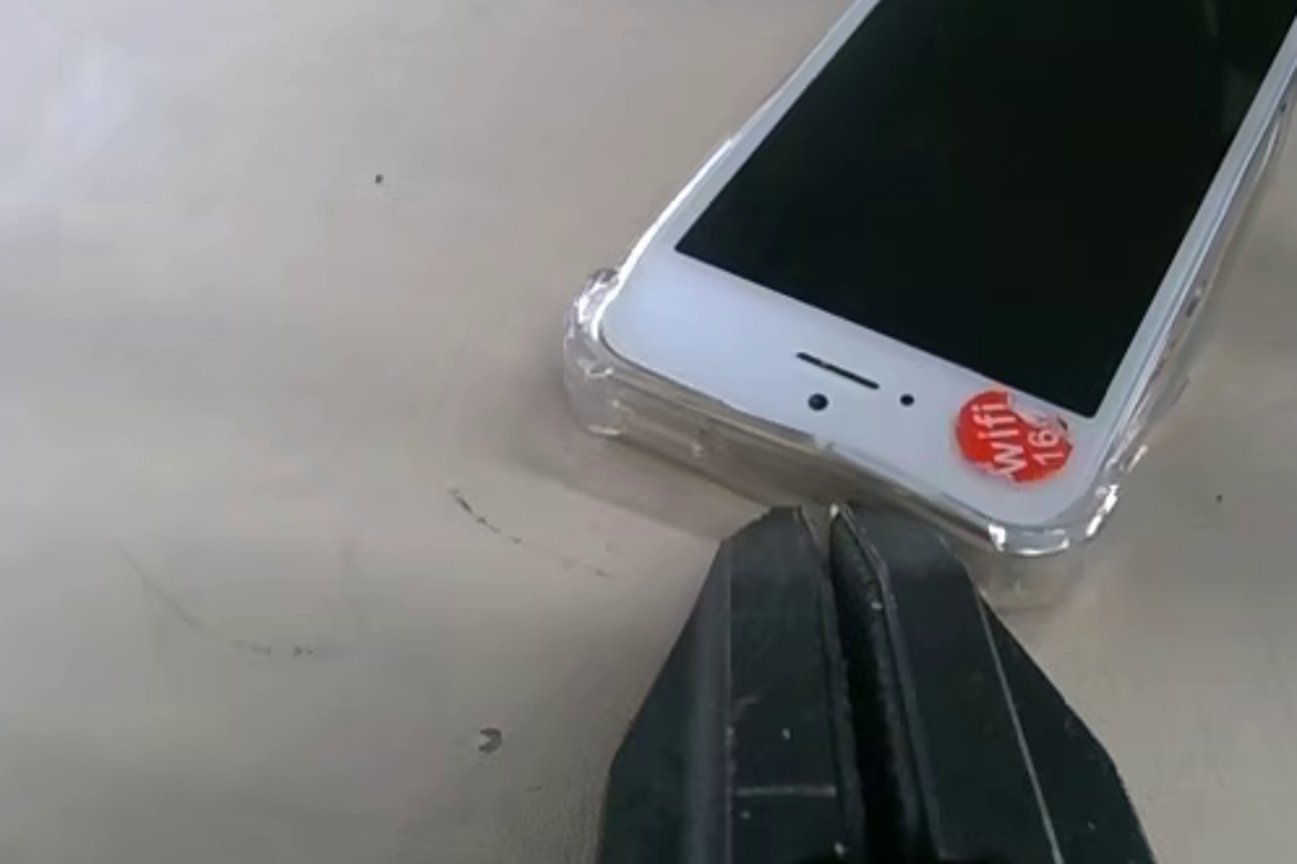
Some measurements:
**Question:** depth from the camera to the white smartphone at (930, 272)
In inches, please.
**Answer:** 4.4 in

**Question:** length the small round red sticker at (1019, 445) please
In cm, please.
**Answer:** 1.1 cm

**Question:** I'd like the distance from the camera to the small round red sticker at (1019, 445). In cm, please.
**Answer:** 10.0 cm

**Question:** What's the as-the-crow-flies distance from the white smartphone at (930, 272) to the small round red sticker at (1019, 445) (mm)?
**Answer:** 24 mm

